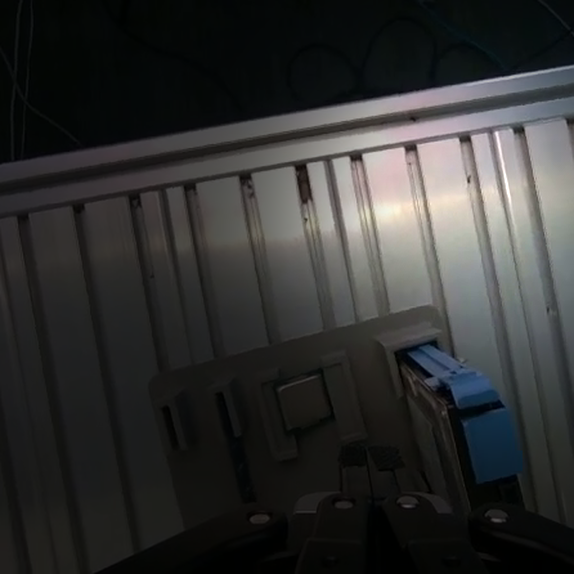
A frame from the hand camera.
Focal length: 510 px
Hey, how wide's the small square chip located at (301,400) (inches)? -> ~1.3 inches.
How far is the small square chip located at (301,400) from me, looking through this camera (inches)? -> ~13.4 inches.
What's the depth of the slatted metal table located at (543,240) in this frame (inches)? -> ~14.5 inches.
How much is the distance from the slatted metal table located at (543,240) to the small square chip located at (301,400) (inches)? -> ~8.1 inches.
